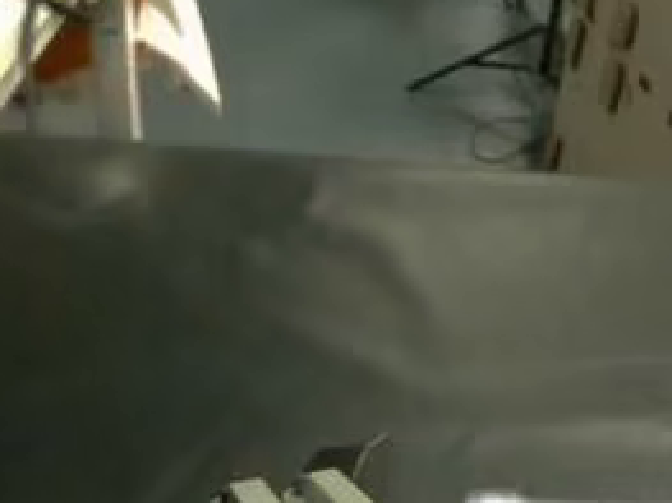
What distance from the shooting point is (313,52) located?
2.53 metres

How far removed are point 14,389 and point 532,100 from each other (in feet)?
7.29

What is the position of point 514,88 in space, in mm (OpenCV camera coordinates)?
(529, -484, 2436)

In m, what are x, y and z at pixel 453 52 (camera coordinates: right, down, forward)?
(0.371, -0.622, 2.608)

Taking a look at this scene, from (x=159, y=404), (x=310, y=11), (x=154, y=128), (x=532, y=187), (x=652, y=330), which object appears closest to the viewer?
(x=159, y=404)

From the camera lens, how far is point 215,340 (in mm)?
346

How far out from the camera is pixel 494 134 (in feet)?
7.23

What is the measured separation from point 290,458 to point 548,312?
5.29 inches

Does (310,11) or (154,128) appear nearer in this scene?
(154,128)

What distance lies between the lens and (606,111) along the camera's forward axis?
1.61m

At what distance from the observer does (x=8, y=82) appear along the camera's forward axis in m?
0.57

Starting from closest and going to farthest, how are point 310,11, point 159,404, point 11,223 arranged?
point 159,404, point 11,223, point 310,11

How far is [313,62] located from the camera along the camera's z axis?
97.13 inches

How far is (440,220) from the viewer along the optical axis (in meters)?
0.42

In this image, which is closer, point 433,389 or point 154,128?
point 433,389

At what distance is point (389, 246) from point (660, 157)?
1.11 metres

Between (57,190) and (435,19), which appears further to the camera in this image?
(435,19)

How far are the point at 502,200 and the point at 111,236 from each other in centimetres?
18.8

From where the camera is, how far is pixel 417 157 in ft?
6.81

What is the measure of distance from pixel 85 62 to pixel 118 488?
815 mm

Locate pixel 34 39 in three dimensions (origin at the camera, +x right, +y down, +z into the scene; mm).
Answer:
(-188, -136, 589)

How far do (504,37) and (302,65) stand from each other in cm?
75.1

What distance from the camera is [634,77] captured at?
147.8 centimetres
